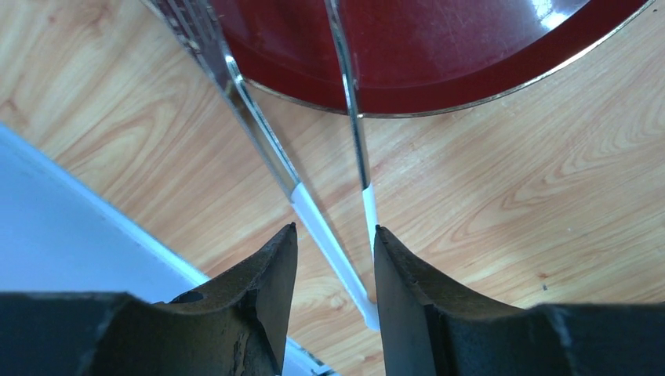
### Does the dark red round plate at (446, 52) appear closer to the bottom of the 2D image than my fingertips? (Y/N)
N

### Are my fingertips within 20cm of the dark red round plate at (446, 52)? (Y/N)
Y

